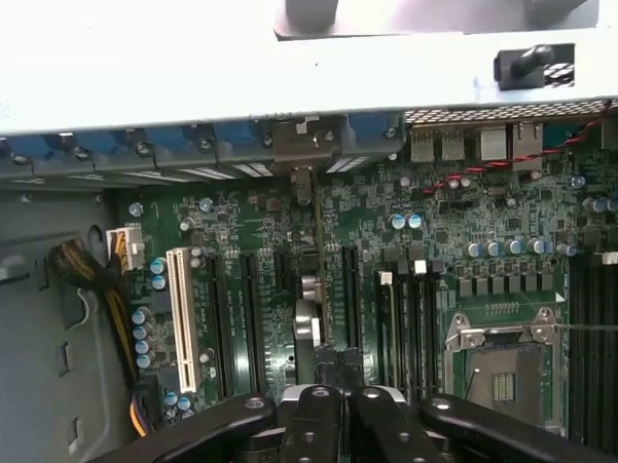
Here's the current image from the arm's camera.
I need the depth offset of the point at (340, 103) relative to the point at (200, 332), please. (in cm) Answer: -16 centimetres.
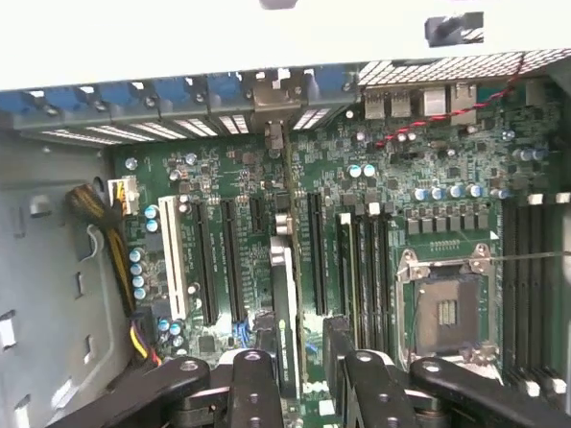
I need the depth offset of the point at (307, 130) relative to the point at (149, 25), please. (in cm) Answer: 15 centimetres.
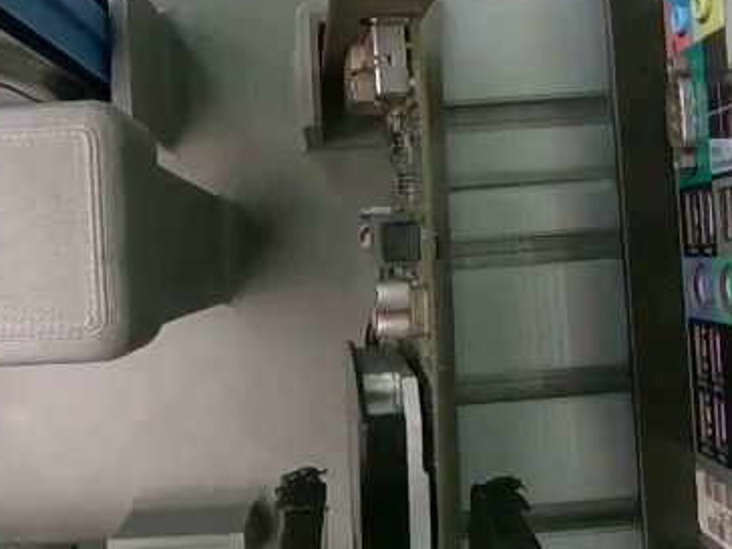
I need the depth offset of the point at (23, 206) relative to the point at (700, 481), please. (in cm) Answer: -13 centimetres.
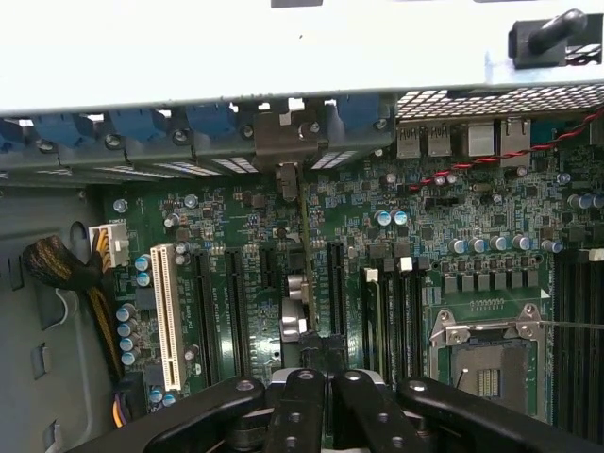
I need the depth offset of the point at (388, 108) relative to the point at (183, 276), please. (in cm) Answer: -11 centimetres.
